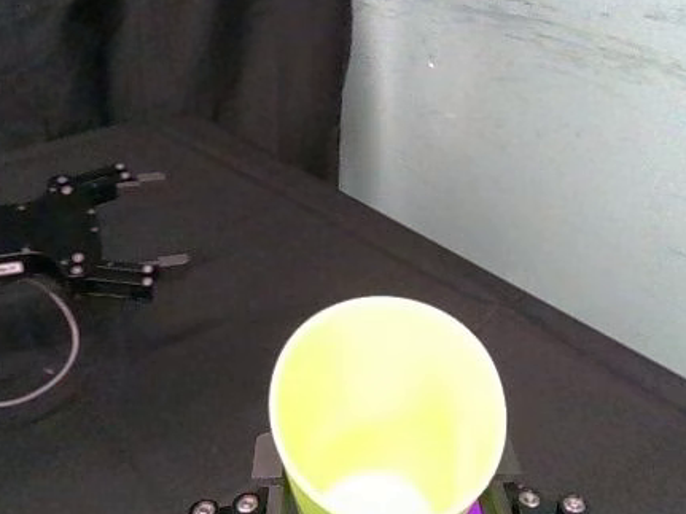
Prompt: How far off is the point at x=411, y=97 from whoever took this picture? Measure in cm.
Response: 96.4cm

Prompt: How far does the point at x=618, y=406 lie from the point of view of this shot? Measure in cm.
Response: 45.0cm

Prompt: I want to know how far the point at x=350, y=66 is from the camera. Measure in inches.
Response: 41.3in

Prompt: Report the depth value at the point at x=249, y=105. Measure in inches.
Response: 36.6in

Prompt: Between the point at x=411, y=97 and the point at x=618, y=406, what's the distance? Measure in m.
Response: 0.631m

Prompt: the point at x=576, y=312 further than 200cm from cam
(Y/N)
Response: N

